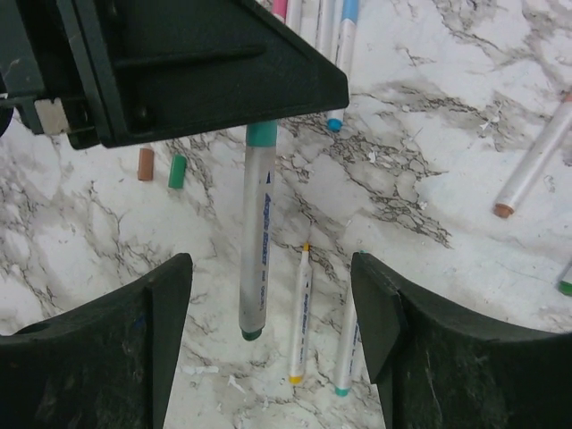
Query: What's the z-distance of the point at (140,222) from the camera in inches?
Result: 13.3 inches.
Query: In this picture, how far from the camera is the point at (102,30) in inches?
Result: 3.9 inches.
Query: I want to know how far the point at (69,116) is from the camera. Report lengths in inches.
Result: 3.7 inches.
Query: I'd like the distance from the camera to the point at (508,285). Report lengths in inches.
Result: 10.0 inches.
